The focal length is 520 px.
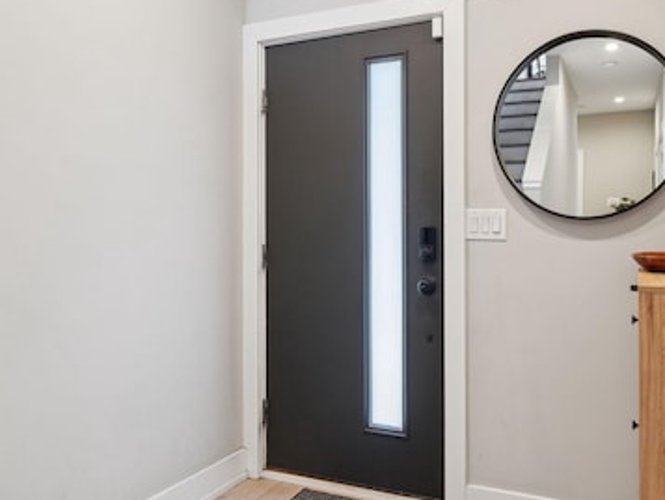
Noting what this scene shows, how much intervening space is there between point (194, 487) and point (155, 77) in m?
1.83

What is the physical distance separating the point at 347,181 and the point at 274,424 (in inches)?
51.4

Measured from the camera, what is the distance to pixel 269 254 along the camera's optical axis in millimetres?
2777

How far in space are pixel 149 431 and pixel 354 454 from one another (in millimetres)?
916

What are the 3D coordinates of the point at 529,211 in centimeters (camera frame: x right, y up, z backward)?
(84, 16, -207)

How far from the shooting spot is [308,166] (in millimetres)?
2637

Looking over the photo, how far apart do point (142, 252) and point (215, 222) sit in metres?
0.43

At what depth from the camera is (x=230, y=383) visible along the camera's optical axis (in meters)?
2.74

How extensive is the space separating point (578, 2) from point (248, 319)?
2114mm

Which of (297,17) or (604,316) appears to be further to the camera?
(297,17)

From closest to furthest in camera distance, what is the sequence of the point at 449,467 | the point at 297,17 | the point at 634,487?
the point at 634,487
the point at 449,467
the point at 297,17

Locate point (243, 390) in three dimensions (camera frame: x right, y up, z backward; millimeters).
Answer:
(-441, -733, -2793)

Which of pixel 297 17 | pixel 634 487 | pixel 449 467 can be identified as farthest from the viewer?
pixel 297 17

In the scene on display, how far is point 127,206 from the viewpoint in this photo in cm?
226

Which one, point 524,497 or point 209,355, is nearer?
point 524,497

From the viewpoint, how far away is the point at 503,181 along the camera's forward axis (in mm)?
2122

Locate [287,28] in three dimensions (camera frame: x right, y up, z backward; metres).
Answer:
(-0.20, 1.09, -2.65)

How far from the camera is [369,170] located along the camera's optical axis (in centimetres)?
248

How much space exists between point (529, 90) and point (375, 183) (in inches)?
32.2

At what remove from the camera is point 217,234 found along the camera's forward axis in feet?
8.80

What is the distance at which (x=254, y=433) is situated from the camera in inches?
108

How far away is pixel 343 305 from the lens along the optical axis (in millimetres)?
2544

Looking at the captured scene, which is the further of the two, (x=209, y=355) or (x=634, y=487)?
(x=209, y=355)
